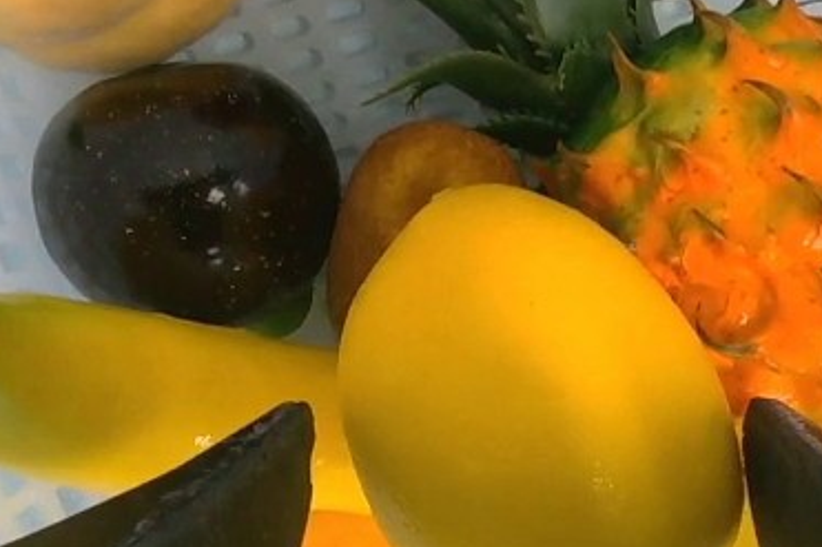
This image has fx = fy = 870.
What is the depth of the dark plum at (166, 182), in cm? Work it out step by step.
Actual size ~ 6.2 cm
Edge pixels: (37, 156), (336, 217)
Apparent size = sqrt((336 - 37)**2 + (217 - 156)**2) = 305 px
Distance = focal length * actual size / apparent size = 870 * 6.2 / 305 = 17.7 cm
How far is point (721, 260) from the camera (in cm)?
16.9
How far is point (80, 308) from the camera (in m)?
0.151
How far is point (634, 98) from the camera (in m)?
0.179
